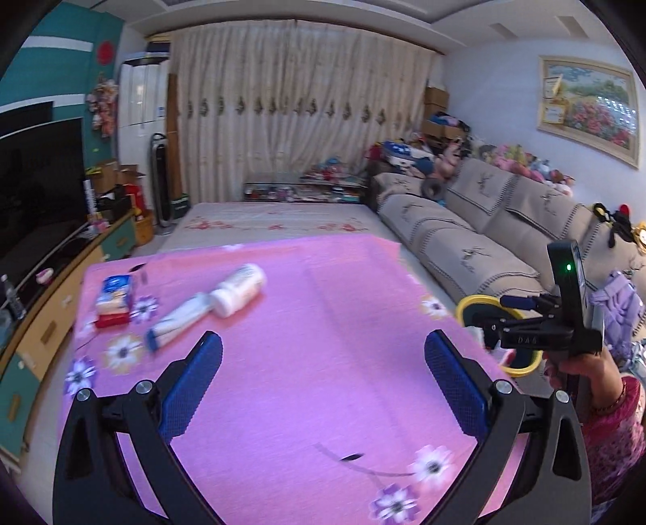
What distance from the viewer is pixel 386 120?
2.485 meters

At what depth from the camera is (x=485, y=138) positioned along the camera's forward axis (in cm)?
177.1

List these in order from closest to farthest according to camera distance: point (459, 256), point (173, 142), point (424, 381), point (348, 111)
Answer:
1. point (424, 381)
2. point (459, 256)
3. point (173, 142)
4. point (348, 111)

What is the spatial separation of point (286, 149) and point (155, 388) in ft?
9.685

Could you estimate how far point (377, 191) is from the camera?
228.6 cm

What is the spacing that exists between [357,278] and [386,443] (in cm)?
28.4

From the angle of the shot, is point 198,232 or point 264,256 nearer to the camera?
point 264,256

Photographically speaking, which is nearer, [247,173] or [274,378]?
[274,378]

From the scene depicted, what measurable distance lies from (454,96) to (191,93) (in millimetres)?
2987

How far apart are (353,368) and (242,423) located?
0.143m

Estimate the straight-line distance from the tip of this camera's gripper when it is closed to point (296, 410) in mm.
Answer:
149

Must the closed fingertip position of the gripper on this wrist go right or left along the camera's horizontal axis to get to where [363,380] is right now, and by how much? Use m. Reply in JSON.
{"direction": "right", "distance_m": 0.051}

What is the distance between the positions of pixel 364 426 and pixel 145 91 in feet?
9.120

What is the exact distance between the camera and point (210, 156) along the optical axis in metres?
2.405

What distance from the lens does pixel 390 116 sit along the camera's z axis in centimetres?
245.7

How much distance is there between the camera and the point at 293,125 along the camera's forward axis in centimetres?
246.1

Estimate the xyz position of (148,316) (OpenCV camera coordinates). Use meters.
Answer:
(-0.254, 0.075, 0.300)

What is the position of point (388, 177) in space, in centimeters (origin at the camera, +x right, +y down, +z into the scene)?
(63.7, -82.4, 214.0)

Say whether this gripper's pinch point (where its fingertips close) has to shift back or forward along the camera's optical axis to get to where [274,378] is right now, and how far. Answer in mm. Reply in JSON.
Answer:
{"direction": "forward", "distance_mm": 124}

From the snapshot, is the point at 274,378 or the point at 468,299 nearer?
the point at 274,378

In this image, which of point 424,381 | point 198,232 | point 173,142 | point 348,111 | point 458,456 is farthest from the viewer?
point 348,111

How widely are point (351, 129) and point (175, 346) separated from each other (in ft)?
9.390

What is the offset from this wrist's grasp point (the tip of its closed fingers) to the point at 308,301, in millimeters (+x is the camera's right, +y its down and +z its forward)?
(-17, 18, 243)

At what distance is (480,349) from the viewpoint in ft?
1.008

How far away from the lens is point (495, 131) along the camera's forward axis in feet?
5.381

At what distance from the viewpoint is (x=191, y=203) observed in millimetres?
2595

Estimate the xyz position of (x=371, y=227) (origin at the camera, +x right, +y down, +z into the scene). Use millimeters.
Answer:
(443, -327, 2066)
